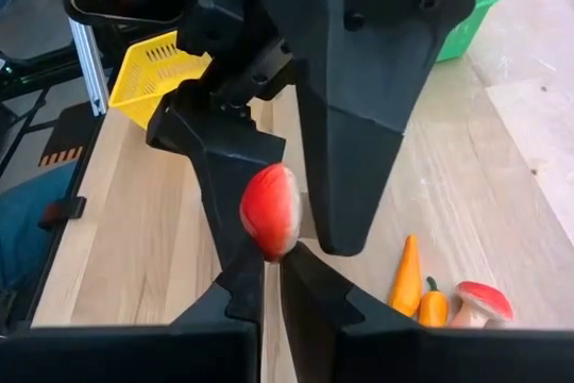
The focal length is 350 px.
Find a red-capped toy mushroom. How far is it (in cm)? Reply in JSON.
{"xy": [270, 211], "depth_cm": 9.1}
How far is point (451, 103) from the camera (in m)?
0.297
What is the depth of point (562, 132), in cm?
25.2
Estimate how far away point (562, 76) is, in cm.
27.7
